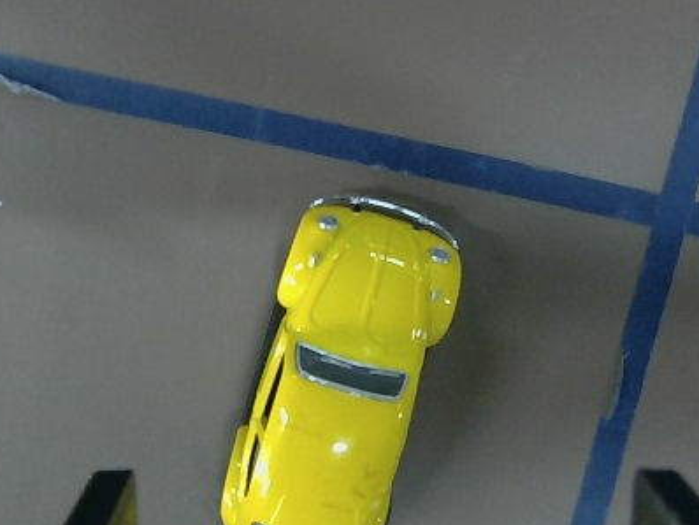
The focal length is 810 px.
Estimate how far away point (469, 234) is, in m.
0.236
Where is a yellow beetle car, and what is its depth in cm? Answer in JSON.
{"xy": [367, 292], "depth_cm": 21.0}
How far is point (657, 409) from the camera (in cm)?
24.4
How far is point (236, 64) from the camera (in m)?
0.230
